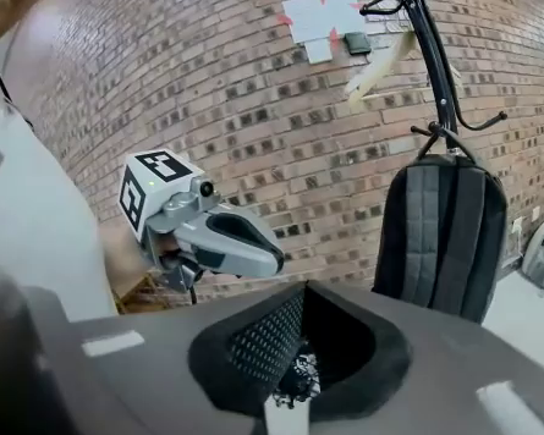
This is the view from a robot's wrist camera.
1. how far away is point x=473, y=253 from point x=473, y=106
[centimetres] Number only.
76
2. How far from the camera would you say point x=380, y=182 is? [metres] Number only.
0.63
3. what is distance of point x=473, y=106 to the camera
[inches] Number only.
16
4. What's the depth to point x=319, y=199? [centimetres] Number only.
71
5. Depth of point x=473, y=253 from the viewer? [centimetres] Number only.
21
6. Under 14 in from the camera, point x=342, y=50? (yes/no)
No.
